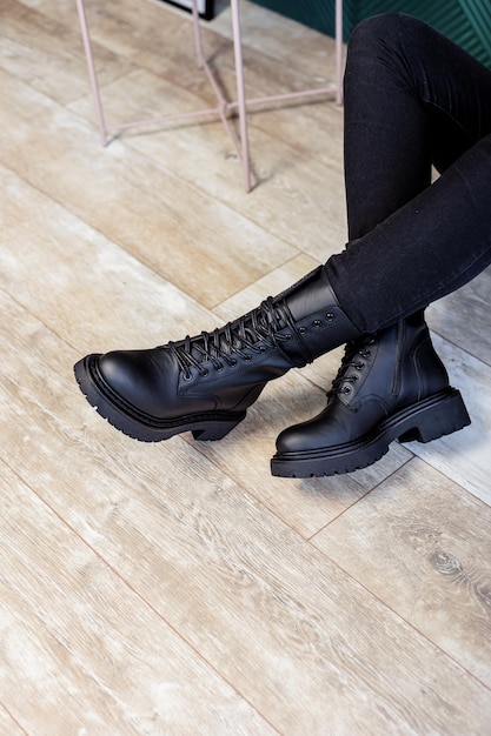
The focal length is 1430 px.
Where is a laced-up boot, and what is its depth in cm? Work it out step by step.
Pixel: (216, 366)
Opposite edges: (100, 413), (343, 312)
Apparent size = √((343 − 100)² + (413 − 312)²) = 263 px
Actual size ≈ 33.9 cm
Distance = focal length × actual size ÷ apparent size = 1430 × 33.9 ÷ 263 = 184.3 cm
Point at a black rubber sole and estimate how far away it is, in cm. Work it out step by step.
Pixel: (379, 439)
Opposite edges: (273, 474), (464, 406)
Apparent size = √((464 − 273)² + (474 − 406)²) = 203 px
Actual size ≈ 26.6 cm
Distance = focal length × actual size ÷ apparent size = 1430 × 26.6 ÷ 203 = 187.4 cm
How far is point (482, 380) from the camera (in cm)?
205.7
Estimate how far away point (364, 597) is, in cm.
178.0
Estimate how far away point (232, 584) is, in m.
1.80
